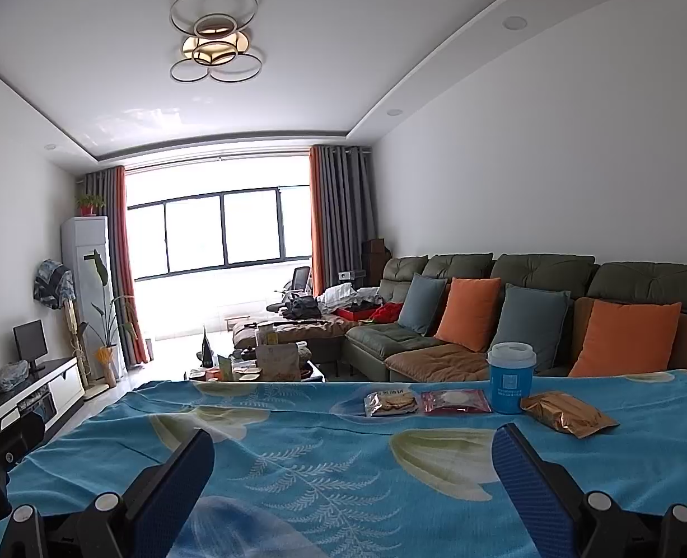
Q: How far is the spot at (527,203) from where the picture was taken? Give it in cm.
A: About 182.8 centimeters.
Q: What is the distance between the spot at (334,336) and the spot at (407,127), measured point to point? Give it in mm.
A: About 2188 millimeters.
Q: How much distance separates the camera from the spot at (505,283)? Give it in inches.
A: About 68.5 inches.
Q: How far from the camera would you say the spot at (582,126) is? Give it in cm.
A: About 134.7 centimeters.
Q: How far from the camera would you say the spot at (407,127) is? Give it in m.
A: About 3.186 meters.
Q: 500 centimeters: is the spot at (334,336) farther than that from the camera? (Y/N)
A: N.
